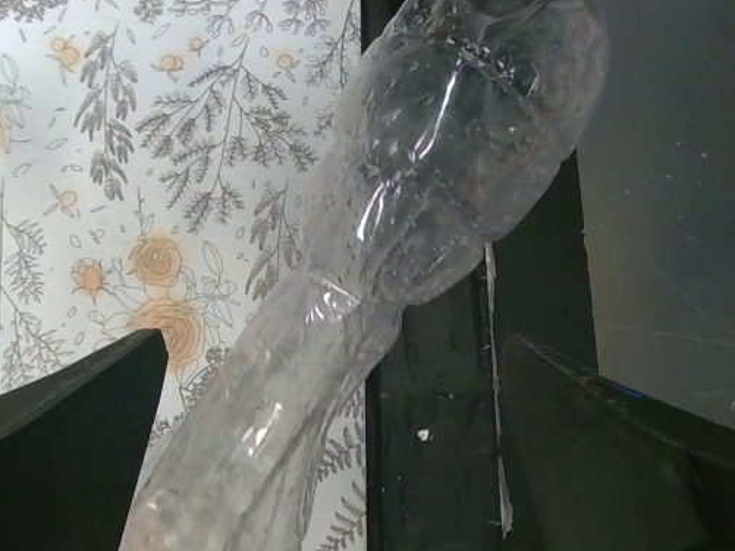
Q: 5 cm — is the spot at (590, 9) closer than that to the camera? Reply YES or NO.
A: NO.
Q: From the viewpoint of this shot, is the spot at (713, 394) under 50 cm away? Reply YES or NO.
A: YES.
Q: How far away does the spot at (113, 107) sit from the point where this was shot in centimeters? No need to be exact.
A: Around 33 cm.
